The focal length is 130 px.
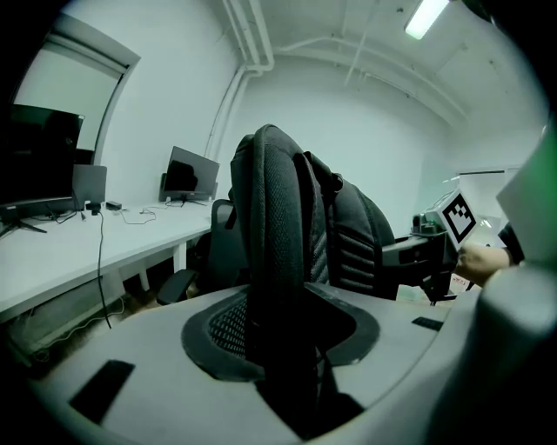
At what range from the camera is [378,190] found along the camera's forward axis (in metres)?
1.54

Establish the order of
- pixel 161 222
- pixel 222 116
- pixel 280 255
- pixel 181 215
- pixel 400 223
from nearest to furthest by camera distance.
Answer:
pixel 280 255 < pixel 161 222 < pixel 181 215 < pixel 222 116 < pixel 400 223

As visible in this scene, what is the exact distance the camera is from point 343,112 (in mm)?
1348

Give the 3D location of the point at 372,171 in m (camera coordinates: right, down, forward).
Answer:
(1.255, -0.686, 1.496)

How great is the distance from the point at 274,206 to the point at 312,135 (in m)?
1.77

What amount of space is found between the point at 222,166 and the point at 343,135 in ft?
5.29

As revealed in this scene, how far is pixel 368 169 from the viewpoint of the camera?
1494 millimetres

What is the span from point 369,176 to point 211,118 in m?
2.06

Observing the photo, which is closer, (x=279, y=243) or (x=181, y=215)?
(x=279, y=243)

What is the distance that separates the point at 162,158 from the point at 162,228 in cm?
71.6

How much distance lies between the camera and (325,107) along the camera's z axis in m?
1.35

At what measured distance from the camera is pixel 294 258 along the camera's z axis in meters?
0.10

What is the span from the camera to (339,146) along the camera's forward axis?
1454mm

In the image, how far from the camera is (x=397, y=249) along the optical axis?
0.14 m

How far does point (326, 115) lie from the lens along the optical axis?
137.3 centimetres

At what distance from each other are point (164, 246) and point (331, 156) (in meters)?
1.78

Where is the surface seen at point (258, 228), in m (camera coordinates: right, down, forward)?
(-0.015, 0.004, 0.098)

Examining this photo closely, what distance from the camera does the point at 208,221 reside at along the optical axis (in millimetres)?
677

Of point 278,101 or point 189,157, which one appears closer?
point 189,157

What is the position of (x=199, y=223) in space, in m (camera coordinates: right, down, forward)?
(-0.395, 0.008, 0.597)

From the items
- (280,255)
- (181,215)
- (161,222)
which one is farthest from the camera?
(181,215)

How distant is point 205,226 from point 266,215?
613 millimetres
